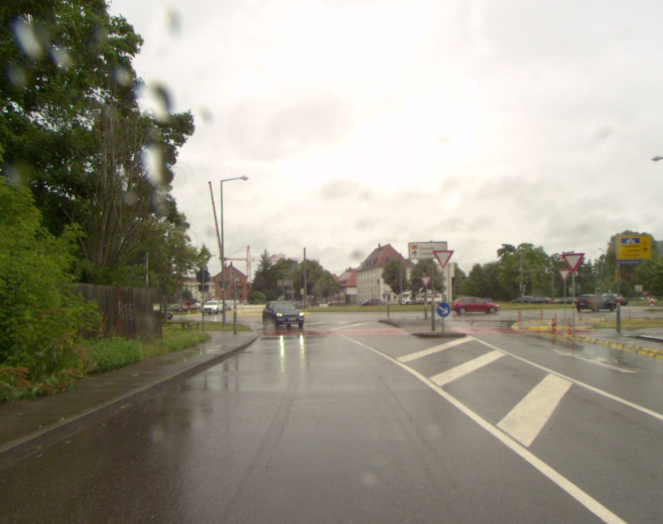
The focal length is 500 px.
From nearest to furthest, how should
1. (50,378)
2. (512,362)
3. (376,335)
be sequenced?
1. (50,378)
2. (512,362)
3. (376,335)

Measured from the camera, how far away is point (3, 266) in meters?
8.74

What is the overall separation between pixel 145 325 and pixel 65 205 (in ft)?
23.0

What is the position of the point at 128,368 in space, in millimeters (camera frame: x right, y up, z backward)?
(-5017, -2683, -12320)

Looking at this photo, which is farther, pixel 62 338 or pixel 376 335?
pixel 376 335

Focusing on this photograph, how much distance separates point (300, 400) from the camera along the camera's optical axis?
8407mm

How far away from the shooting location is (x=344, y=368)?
12.5 m

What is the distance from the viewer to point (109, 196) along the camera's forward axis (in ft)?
55.0

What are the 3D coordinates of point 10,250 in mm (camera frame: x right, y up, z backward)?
(-6482, 197, -10314)

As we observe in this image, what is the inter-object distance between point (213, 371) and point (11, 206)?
242 inches

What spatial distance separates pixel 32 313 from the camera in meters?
9.02

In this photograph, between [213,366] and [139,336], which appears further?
[139,336]

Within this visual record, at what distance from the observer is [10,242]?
416 inches

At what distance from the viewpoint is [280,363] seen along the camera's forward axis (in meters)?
13.6

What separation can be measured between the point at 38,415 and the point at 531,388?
8152 mm

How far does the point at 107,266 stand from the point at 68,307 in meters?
6.44

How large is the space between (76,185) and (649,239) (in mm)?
23034

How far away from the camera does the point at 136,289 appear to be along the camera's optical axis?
15507 mm

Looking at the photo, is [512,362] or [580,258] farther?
[580,258]

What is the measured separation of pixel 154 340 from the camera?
16126mm

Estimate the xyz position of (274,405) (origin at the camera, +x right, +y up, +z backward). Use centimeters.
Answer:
(-93, -236, -805)

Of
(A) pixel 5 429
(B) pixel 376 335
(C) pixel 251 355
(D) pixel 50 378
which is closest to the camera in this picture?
(A) pixel 5 429

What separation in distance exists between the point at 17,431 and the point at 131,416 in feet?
5.25
